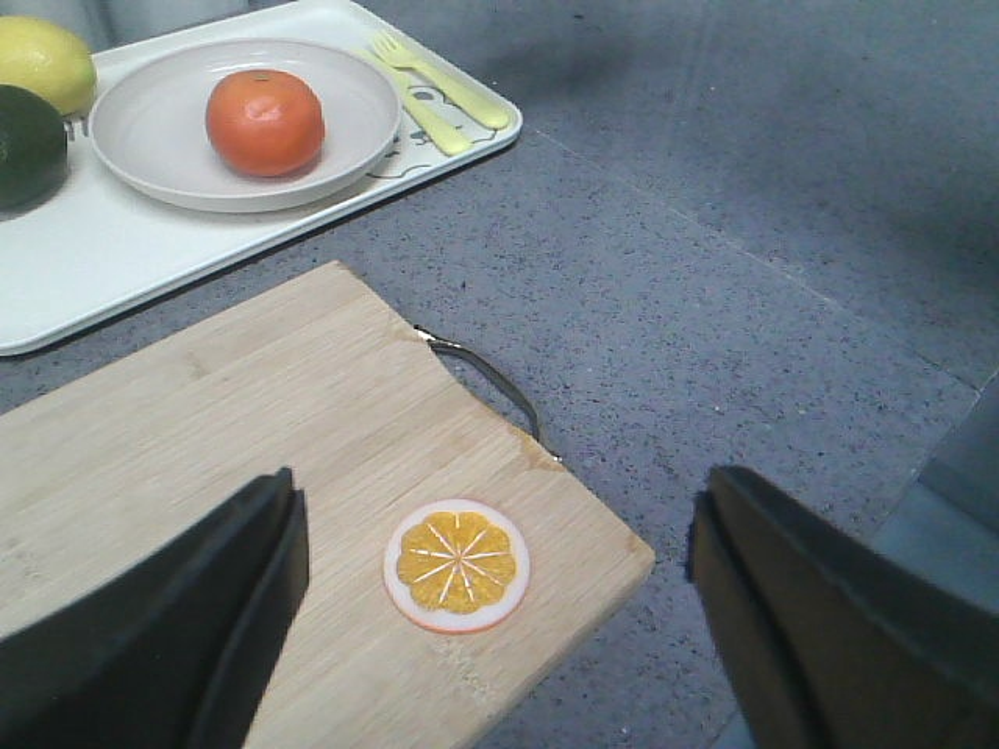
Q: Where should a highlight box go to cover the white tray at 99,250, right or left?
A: left
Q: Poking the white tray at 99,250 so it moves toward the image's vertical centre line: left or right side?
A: left
